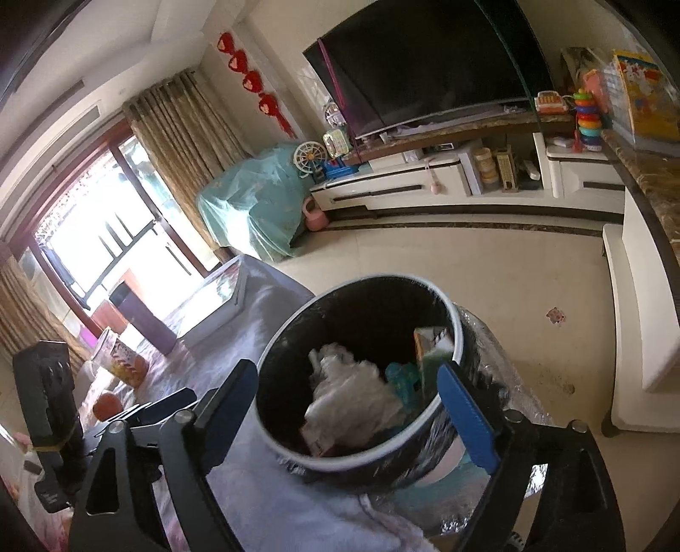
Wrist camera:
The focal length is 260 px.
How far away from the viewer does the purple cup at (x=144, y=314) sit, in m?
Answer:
0.453 metres
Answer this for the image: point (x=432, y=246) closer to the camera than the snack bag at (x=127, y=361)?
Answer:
No
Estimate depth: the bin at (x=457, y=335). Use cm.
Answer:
17.1 centimetres
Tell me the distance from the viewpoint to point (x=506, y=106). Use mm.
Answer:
772 millimetres
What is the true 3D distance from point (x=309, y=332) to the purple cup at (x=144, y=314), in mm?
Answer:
436 millimetres
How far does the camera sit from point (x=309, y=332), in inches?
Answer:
11.3 inches
